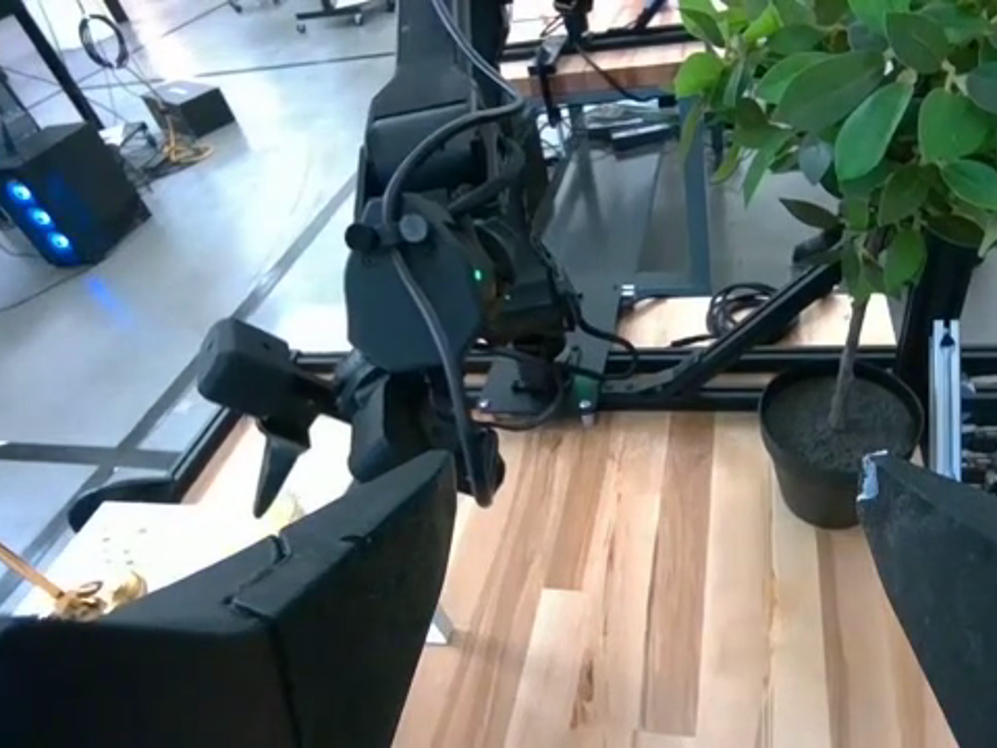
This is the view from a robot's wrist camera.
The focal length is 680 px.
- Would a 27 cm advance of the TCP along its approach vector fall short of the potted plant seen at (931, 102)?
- no
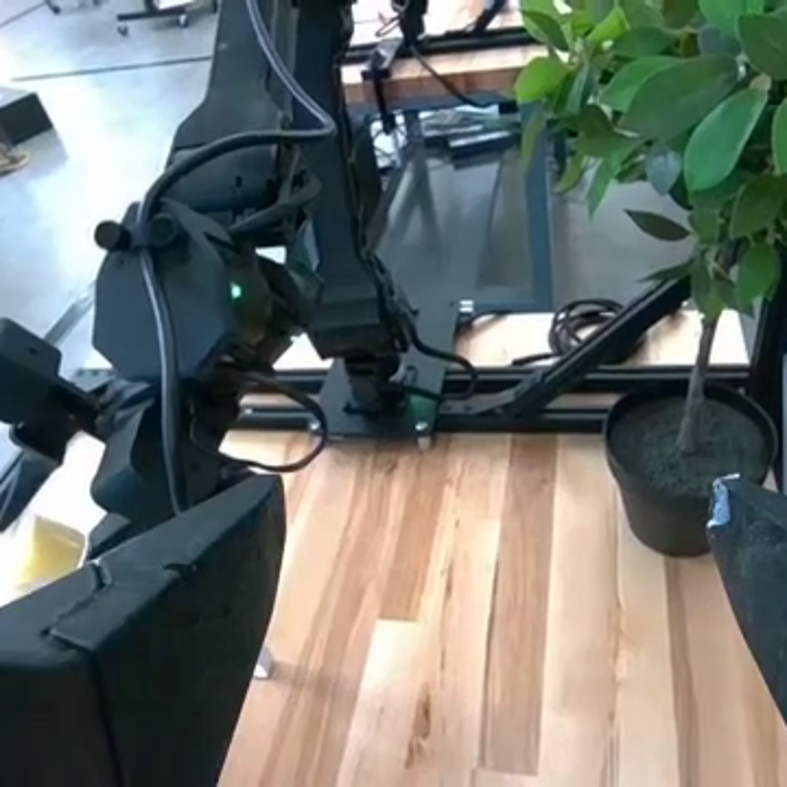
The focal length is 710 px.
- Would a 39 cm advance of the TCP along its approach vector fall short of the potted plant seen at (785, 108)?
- no
